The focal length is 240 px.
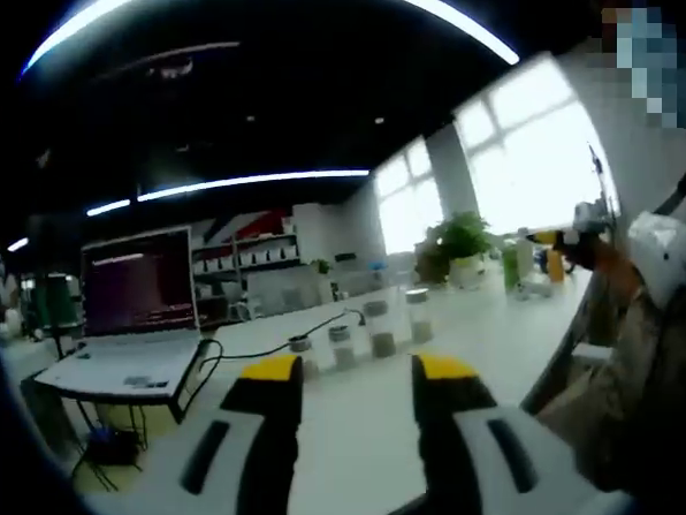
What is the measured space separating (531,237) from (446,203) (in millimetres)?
3078

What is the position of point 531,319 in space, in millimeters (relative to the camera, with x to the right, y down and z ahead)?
(450, 155, 432)

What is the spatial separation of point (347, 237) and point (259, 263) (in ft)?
7.18

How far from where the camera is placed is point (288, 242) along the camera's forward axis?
5412mm

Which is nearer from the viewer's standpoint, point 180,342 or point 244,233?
point 180,342

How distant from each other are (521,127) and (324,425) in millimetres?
2912

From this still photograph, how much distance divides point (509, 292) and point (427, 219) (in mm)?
3031

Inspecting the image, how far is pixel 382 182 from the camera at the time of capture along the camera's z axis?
15.045 ft

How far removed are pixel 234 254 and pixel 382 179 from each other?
354.0 cm

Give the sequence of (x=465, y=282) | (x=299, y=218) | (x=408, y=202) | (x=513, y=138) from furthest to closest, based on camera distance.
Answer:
1. (x=299, y=218)
2. (x=408, y=202)
3. (x=513, y=138)
4. (x=465, y=282)

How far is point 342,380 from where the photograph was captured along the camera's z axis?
42.0cm

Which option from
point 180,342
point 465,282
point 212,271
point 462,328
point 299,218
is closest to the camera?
point 180,342

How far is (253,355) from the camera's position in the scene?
0.62 metres

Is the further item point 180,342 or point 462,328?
point 462,328

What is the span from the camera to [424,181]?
3484mm

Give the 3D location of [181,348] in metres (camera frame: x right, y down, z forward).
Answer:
(-0.305, 0.171, 0.350)

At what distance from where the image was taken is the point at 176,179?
3.25 metres

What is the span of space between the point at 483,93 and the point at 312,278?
2879mm

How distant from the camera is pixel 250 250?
200.80 inches

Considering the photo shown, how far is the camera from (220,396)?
380 mm

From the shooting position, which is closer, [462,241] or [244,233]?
[462,241]

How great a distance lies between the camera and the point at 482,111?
214.3 centimetres

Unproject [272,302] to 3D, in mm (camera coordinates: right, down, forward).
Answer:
(-515, 325, 1667)
